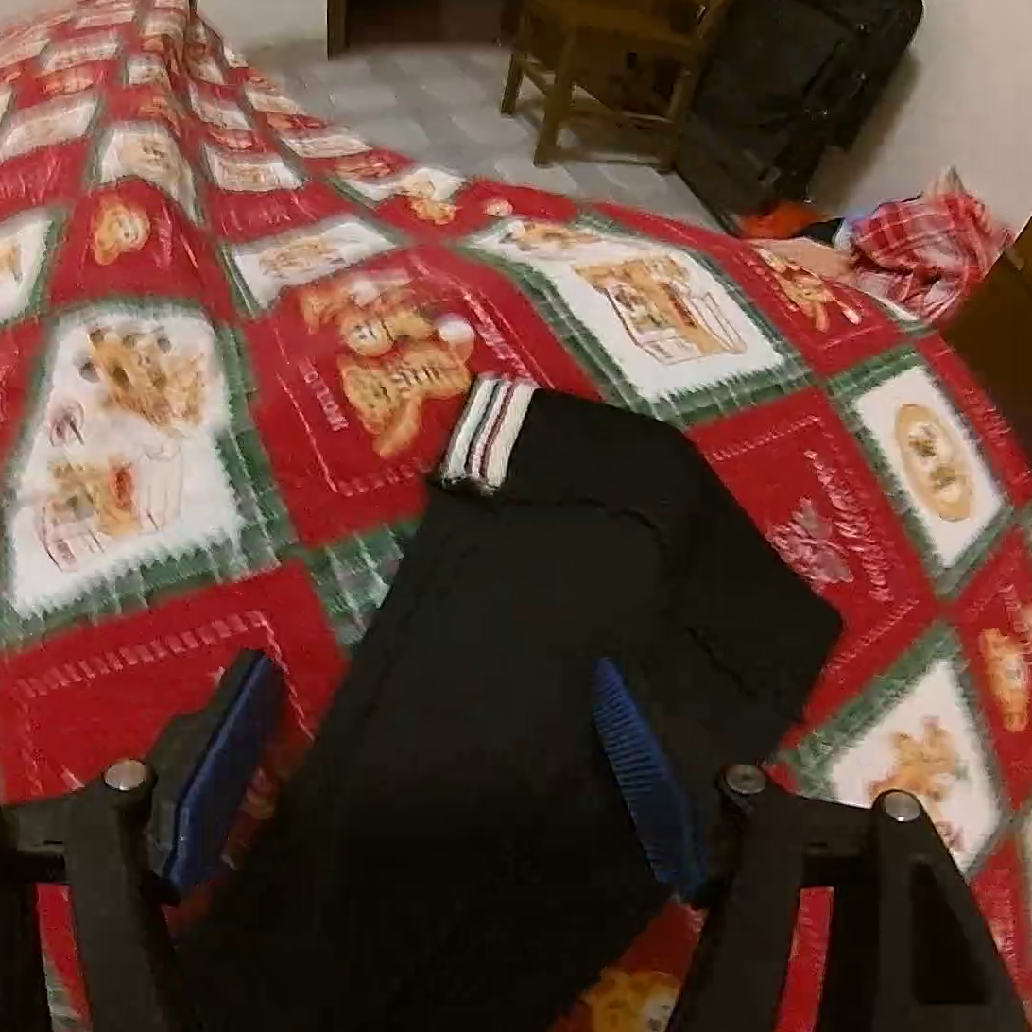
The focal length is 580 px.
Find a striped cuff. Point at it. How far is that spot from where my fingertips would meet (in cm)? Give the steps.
Where the fingertips would meet: at (436, 667), depth ≈ 12.9 cm
Striped cuff: at (486, 435), depth ≈ 14.7 cm
Ahead = object depth - fingertip depth = 14.7 - 12.9 = 1.8 cm
Right of the fingertips ≈ 1.3 cm
Down from the fingertips ≈ -5.5 cm
Total distance = sqrt(ahead^2 + right^2 + down^2) = sqrt(1.8^2 + 1.3^2 + (-5.5)^2) = 5.9 cm
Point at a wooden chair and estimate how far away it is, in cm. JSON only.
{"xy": [613, 38], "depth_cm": 96.7}
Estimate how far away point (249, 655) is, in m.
0.10
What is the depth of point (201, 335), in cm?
18.8
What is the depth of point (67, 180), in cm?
22.4
